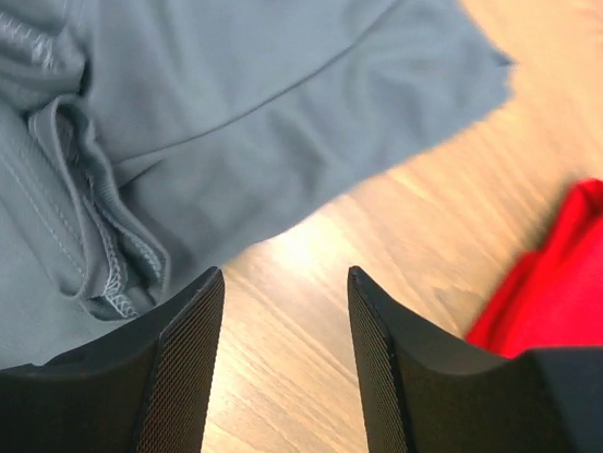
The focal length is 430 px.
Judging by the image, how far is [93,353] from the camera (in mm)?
78

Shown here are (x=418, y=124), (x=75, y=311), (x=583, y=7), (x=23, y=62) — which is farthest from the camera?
(x=583, y=7)

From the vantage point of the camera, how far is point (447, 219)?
0.258 meters

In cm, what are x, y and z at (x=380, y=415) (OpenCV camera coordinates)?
(1.7, 4.0, 9.2)

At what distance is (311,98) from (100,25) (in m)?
0.099

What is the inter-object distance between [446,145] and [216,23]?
0.469 feet

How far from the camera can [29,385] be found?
0.045 m

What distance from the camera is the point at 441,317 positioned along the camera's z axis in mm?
269

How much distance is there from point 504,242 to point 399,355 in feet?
0.743

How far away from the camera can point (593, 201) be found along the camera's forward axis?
10.28 inches

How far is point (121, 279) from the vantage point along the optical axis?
0.624ft

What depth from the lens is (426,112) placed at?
23.1cm

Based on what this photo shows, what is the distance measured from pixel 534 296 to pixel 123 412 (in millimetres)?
250

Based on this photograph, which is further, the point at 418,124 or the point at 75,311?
the point at 418,124

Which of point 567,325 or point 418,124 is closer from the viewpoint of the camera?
point 418,124

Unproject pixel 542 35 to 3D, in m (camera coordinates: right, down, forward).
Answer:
(0.144, -0.114, 0.252)

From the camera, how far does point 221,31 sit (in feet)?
0.642

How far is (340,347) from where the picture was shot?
0.255 meters

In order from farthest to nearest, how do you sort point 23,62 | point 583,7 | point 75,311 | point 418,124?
point 583,7, point 418,124, point 75,311, point 23,62

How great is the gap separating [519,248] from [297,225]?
15.0 cm

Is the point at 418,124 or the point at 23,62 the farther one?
the point at 418,124

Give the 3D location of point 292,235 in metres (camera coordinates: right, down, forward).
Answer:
(-0.005, 0.005, 0.235)

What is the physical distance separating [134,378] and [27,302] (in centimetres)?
16.7
